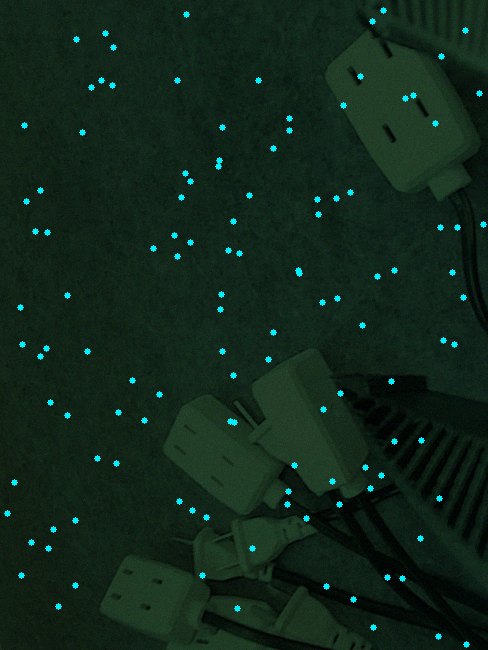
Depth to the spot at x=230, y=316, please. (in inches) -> 11.0 inches.
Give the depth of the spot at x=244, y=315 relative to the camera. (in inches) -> 10.8 inches.
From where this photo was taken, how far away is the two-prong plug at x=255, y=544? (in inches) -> 10.4 inches.
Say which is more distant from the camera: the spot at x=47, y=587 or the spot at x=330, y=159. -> The spot at x=47, y=587.
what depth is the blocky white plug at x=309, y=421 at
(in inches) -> 8.4 inches.
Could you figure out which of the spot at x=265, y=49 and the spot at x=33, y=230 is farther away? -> The spot at x=33, y=230.
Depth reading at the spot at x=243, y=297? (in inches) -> 10.7 inches.
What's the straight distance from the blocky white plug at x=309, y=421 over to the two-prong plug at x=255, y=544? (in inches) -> 3.3 inches.
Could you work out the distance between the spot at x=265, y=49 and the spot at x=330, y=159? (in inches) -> 2.2 inches.
